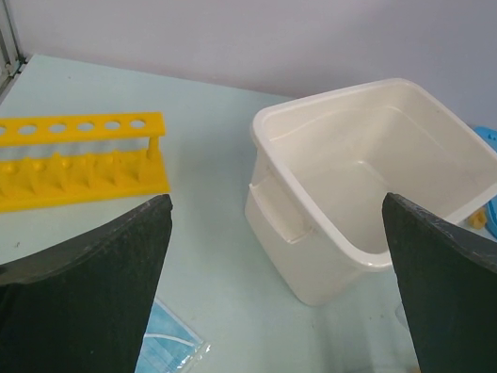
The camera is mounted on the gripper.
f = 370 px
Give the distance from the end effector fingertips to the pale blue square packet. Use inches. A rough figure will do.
Approximately 14 inches

